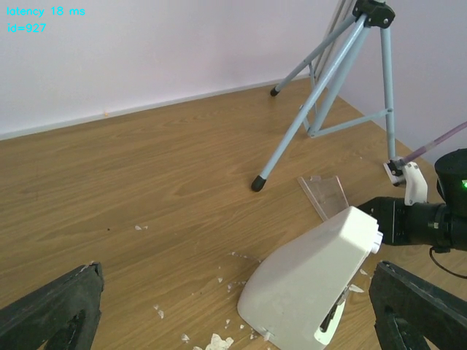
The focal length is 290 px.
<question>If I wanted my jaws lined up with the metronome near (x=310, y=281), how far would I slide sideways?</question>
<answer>right 69 mm</answer>
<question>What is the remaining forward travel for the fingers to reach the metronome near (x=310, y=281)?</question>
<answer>119 mm</answer>
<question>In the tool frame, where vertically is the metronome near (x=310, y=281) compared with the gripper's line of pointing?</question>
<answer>down 121 mm</answer>
